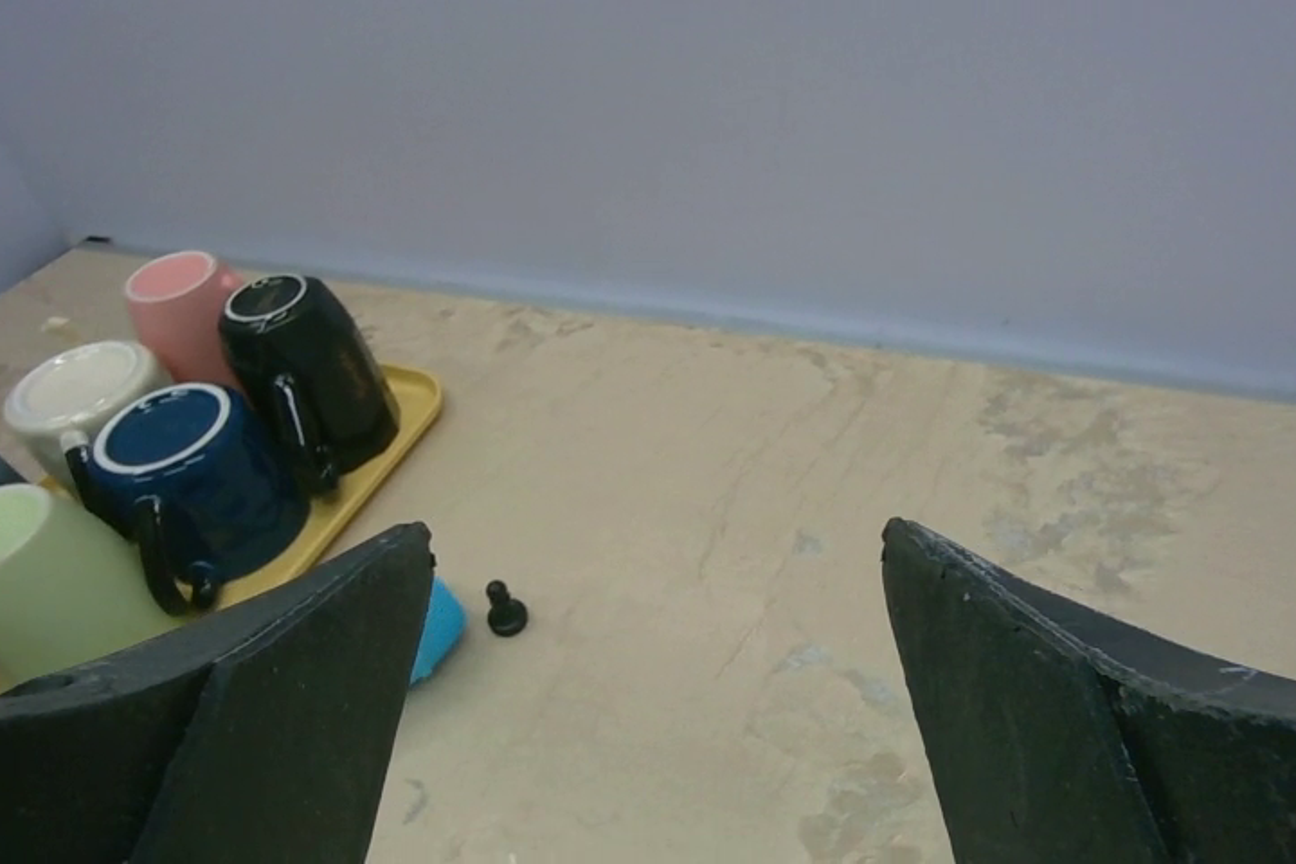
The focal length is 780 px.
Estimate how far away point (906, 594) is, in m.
0.12
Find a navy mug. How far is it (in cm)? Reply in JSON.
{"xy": [193, 481], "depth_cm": 39.8}
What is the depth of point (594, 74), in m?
0.51
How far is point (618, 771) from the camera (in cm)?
35.1
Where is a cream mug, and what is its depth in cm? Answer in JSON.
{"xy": [71, 395], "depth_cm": 44.4}
